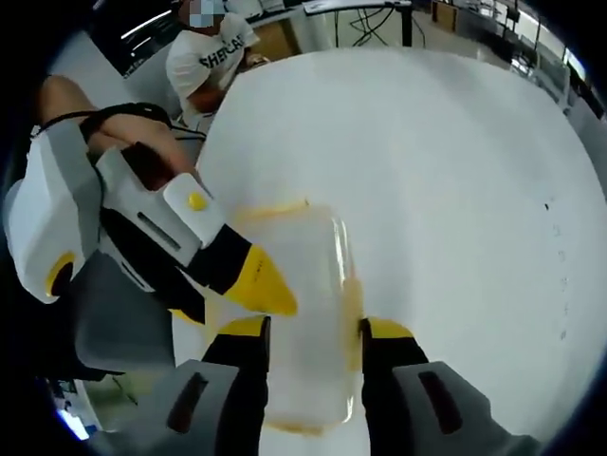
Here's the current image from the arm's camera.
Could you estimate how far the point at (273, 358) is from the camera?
18.2 centimeters
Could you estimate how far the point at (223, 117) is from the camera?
34.7 centimeters
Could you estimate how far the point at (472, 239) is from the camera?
16.8 centimeters
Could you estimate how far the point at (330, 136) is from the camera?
25.3 centimeters
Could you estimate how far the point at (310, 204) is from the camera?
22.7 centimeters
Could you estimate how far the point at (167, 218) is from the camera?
6.6 centimeters
